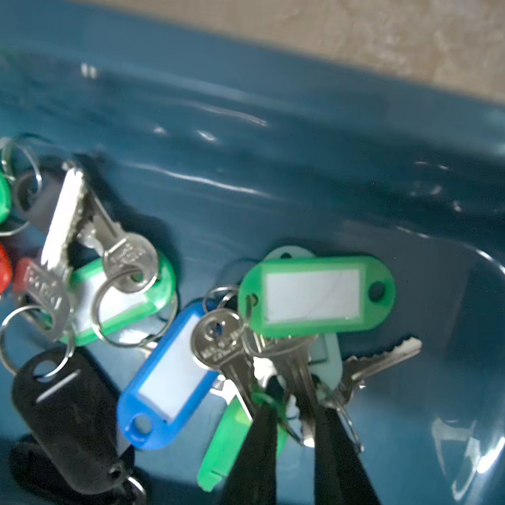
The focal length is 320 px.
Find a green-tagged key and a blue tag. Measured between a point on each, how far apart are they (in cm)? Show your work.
Green-tagged key: at (228, 440), depth ~ 10.6 cm
Blue tag: at (162, 397), depth ~ 10.4 cm
Offset in the image plane ~ 2.6 cm
Depth offset = 10.6 - 10.4 = 0.2 cm
Total distance = sqrt(offset in the image plane**2 + depth offset**2) = sqrt(2.6**2 + 0.2**2) = 2.6 cm
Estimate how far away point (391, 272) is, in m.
0.099
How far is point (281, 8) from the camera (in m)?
0.090
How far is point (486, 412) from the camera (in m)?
0.112
